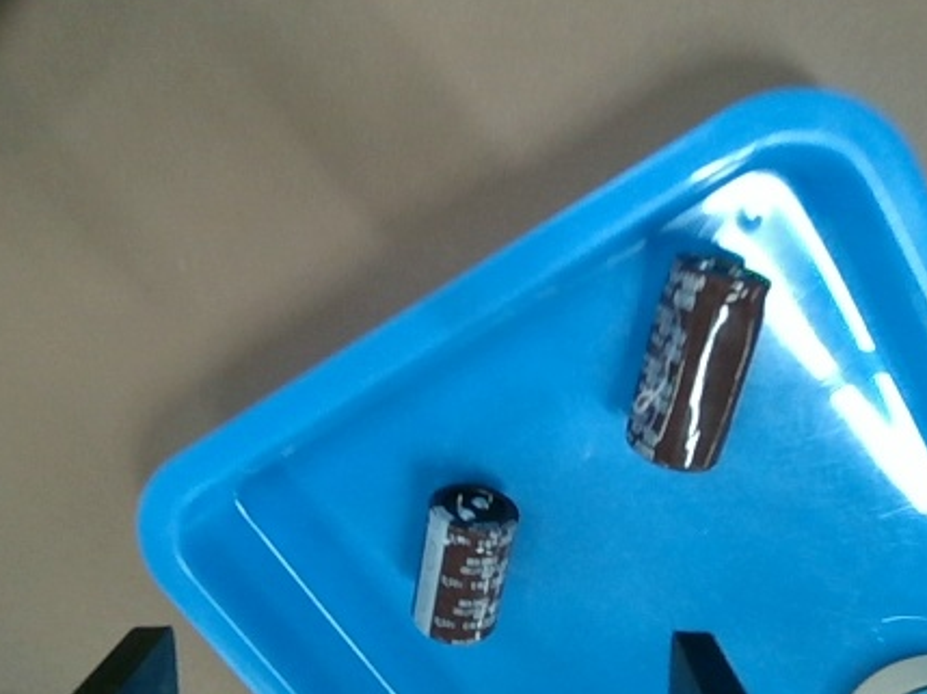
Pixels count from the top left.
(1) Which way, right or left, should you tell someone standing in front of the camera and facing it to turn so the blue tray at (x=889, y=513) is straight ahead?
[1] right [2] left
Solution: [2] left
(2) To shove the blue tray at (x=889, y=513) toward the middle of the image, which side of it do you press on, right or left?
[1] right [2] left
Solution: [1] right
